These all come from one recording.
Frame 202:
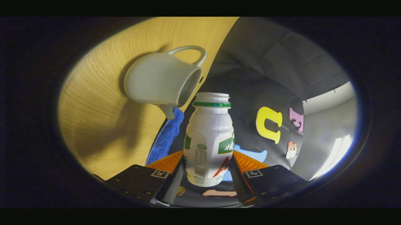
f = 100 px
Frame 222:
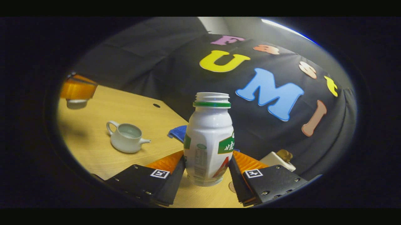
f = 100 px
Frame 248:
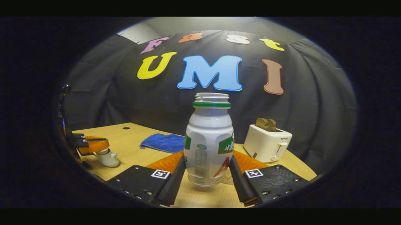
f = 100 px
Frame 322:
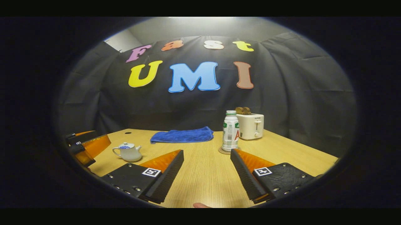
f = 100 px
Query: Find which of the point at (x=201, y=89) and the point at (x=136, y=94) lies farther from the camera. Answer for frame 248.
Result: The point at (x=136, y=94)
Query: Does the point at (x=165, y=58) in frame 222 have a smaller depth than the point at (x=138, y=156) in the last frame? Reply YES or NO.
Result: NO
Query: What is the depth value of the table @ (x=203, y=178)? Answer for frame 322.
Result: 19.0 centimetres
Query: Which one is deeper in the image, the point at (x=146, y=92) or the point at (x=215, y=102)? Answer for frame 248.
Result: The point at (x=146, y=92)
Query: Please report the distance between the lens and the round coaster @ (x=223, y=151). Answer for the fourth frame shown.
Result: 33.6 centimetres
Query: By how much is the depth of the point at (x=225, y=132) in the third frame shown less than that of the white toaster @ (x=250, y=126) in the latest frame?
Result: 34.3 centimetres
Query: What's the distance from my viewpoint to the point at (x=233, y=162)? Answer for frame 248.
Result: 10.0 centimetres
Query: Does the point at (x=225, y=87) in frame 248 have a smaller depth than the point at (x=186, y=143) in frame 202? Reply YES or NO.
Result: NO
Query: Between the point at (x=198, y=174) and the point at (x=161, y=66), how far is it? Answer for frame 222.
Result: 75.2 centimetres
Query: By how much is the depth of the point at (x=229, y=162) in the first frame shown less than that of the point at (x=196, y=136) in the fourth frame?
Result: 38.4 centimetres
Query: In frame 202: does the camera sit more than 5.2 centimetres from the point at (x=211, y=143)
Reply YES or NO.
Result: YES
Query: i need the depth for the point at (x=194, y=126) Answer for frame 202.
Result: 9.7 centimetres
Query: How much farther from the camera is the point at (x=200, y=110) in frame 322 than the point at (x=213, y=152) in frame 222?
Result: 57.2 centimetres
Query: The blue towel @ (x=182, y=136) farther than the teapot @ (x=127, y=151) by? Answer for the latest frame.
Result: 29.1 centimetres
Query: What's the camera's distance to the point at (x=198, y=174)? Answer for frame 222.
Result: 10.4 centimetres
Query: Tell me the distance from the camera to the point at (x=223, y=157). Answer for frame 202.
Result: 9.9 centimetres
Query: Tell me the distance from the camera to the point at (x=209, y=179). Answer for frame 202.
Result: 10.4 centimetres
